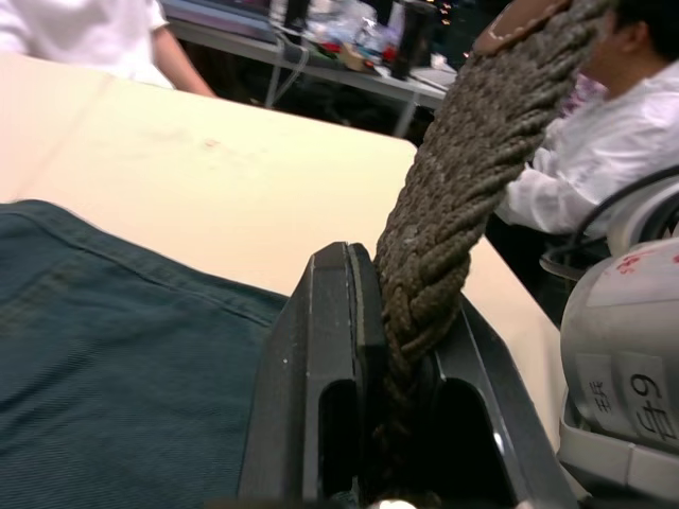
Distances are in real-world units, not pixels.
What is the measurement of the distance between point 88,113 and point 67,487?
16.14 inches

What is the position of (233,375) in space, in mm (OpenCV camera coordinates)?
(-54, 64, 216)

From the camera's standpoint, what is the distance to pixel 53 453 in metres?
0.161

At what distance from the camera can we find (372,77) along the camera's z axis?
1.174 meters

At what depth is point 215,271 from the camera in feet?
0.949

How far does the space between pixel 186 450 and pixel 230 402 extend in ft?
0.100

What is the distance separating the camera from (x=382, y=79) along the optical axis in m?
1.178

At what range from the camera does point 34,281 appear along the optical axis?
0.738 ft

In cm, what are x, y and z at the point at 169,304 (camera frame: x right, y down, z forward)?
(-9.8, 3.0, 24.2)

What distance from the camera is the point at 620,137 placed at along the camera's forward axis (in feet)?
2.459

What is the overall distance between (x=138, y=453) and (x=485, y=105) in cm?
18.3

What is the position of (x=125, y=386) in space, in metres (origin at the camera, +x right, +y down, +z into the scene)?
(-0.099, 0.062, 0.193)

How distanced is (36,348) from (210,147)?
0.305 meters

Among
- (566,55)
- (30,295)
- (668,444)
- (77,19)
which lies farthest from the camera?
(77,19)

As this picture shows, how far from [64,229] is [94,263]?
0.035m

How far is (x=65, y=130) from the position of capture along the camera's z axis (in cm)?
39.8

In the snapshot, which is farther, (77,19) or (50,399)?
(77,19)

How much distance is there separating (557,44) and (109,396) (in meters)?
0.208

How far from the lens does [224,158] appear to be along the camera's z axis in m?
0.441

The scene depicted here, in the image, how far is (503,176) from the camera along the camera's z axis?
0.193ft

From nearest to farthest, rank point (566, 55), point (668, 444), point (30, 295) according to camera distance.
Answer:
point (566, 55)
point (668, 444)
point (30, 295)

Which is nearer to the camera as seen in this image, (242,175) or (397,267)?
(397,267)
